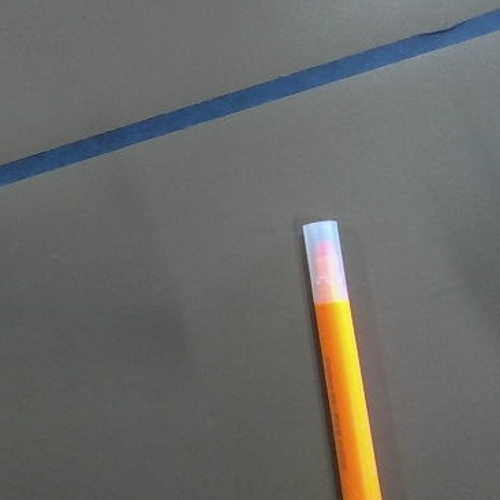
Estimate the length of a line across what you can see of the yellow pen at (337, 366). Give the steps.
Actual size ≈ 1.4 cm
Edge pixels: (324, 369), (358, 364)
Apparent size = √((358 - 324)² + (369 - 364)²) = 34 px
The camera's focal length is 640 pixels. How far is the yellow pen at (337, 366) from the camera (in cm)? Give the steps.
Depth = focal length · actual size / apparent size = 640 · 1.4 / 34 = 26.4 cm
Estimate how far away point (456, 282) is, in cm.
26.7
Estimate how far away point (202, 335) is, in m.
0.269
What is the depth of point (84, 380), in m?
0.269
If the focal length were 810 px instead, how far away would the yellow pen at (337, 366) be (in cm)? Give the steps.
Depth = focal length · actual size / apparent size = 810 · 1.4 / 34 = 33.4 cm
